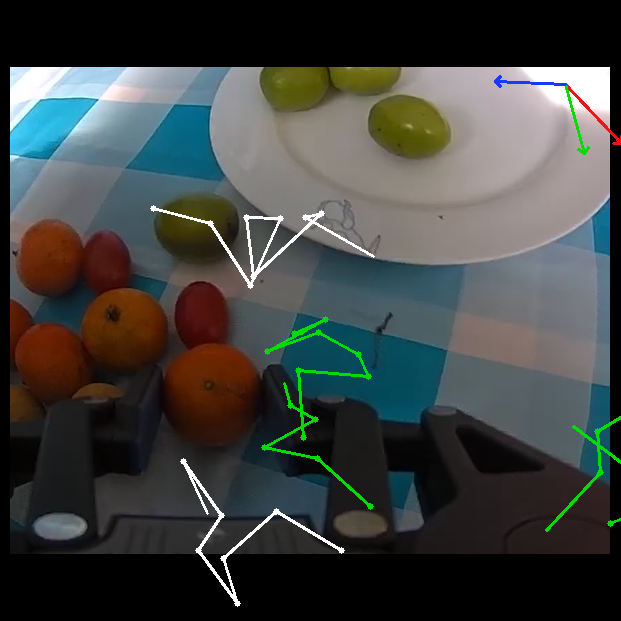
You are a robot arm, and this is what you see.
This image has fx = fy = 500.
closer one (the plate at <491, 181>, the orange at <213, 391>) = orange
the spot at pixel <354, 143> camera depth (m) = 0.22
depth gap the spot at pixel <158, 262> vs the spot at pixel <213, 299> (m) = 0.03
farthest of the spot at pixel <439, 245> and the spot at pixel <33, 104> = spot at pixel <33, 104>
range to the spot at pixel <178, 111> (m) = 0.26
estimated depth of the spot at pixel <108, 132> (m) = 0.26
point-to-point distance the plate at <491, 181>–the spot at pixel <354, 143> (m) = 0.06
